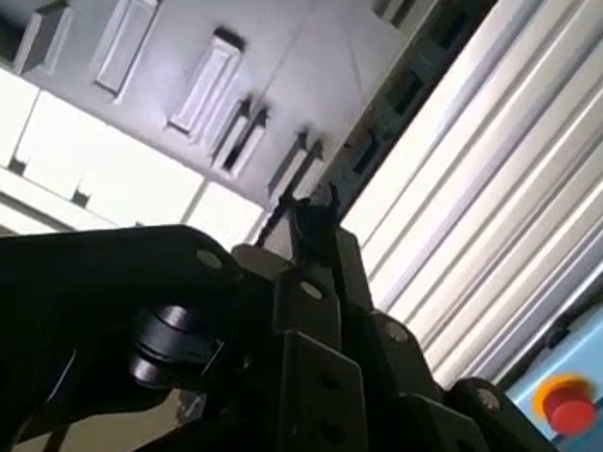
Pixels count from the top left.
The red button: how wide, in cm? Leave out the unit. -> 2.9
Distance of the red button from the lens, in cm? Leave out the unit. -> 40.3
